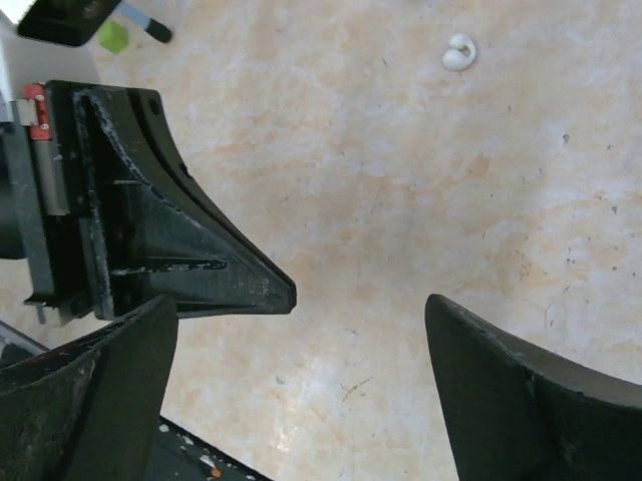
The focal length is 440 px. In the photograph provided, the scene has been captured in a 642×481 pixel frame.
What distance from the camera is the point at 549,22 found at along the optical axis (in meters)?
0.31

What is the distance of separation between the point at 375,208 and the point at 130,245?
0.21 metres

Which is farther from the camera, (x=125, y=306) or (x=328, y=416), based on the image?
(x=328, y=416)

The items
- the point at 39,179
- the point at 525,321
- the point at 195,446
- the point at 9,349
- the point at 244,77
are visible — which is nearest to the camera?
the point at 39,179

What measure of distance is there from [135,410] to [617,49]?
0.35 metres

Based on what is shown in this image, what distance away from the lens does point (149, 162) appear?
178 millimetres

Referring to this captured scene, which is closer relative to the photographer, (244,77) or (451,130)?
(451,130)

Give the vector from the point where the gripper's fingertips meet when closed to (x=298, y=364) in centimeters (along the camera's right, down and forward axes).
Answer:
(-1.2, 8.1, 20.9)

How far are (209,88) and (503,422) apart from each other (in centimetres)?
45.4

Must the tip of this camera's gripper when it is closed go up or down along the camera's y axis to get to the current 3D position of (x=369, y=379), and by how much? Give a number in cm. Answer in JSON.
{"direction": "down", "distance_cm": 8.3}

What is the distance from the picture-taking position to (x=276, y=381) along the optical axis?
36.5cm

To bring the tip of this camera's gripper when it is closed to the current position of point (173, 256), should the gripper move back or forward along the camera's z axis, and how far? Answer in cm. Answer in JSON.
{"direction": "forward", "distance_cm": 4.1}

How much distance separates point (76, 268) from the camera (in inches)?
7.18

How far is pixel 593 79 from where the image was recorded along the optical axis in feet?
0.96

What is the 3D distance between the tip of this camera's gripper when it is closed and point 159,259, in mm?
77

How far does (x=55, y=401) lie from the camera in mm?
73

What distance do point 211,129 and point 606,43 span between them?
0.35 metres

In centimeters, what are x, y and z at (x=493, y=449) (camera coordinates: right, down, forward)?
(3.7, 4.6, 9.4)

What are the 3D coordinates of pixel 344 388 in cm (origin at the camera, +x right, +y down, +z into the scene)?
(1.8, 11.5, 33.5)

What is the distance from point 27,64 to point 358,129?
253 mm

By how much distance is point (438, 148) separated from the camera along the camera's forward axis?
334 millimetres

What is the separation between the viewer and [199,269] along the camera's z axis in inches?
7.45

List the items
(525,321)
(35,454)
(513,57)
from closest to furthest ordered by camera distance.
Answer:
1. (35,454)
2. (525,321)
3. (513,57)

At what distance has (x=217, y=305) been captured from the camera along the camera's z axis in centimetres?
19.4

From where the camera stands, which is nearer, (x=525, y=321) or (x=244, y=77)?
(x=525, y=321)

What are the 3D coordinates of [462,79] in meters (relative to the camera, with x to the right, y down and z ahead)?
(0.109, -0.124, 0.334)

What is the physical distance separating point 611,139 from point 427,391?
206 mm
